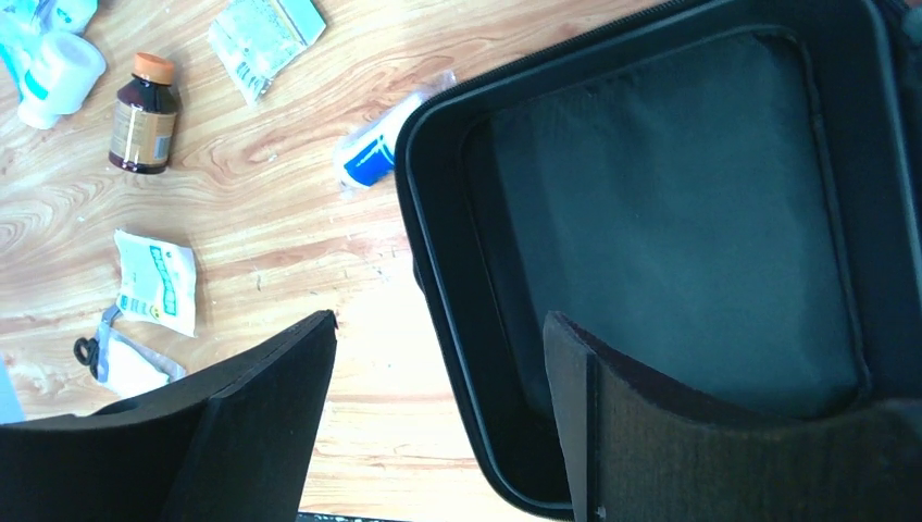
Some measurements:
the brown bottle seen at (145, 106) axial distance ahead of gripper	27.0 centimetres
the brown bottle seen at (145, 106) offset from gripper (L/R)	left by 26.0 centimetres
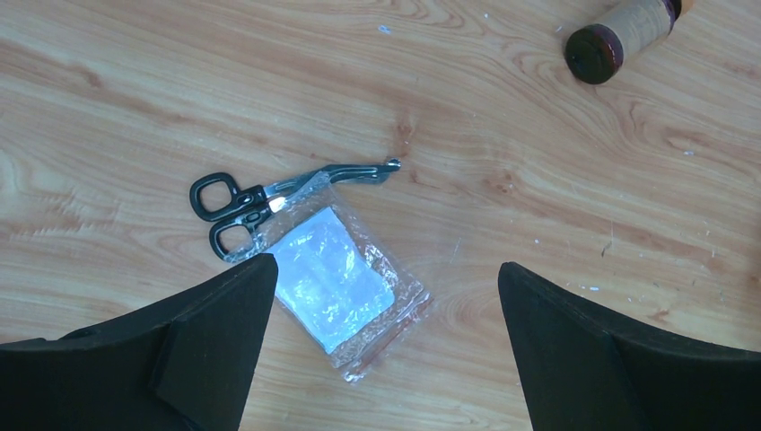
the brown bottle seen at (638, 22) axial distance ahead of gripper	21.1 centimetres
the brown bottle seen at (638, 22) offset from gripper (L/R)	right by 18.0 centimetres
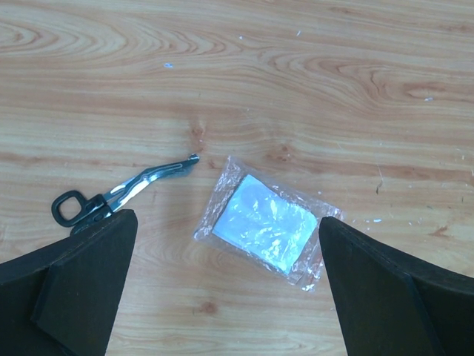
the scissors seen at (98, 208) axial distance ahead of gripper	9.2 centimetres
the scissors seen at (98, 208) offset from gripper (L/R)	left by 12.5 centimetres
